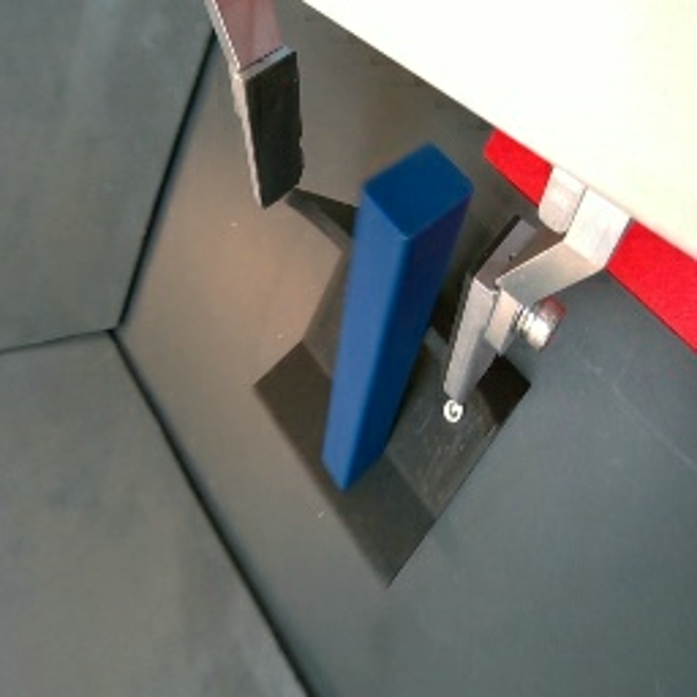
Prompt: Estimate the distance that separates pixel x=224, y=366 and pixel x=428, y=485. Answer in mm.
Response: about 176 mm

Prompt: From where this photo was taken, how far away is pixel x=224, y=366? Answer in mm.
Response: about 334 mm

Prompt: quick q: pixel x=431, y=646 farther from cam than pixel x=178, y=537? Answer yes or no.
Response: no

